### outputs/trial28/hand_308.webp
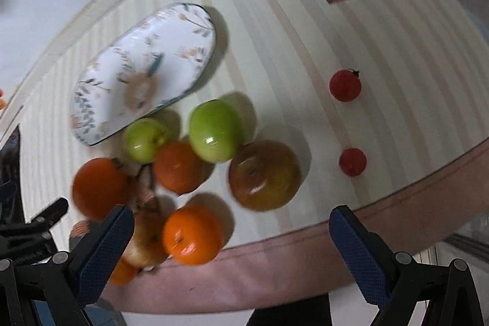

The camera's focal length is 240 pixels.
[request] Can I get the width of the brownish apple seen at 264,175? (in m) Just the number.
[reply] 0.062
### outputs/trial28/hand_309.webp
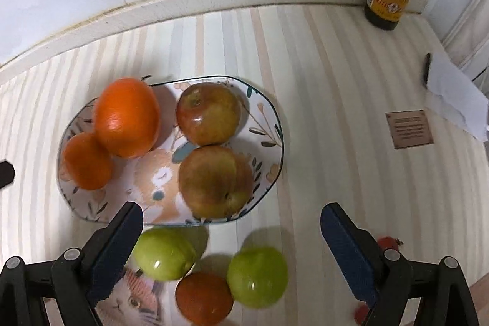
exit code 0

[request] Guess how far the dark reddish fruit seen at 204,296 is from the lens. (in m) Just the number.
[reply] 0.170
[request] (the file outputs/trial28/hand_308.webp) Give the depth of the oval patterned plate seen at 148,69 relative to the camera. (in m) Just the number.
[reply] 0.312
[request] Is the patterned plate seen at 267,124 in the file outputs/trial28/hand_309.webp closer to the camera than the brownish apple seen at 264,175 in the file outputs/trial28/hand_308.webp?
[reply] No
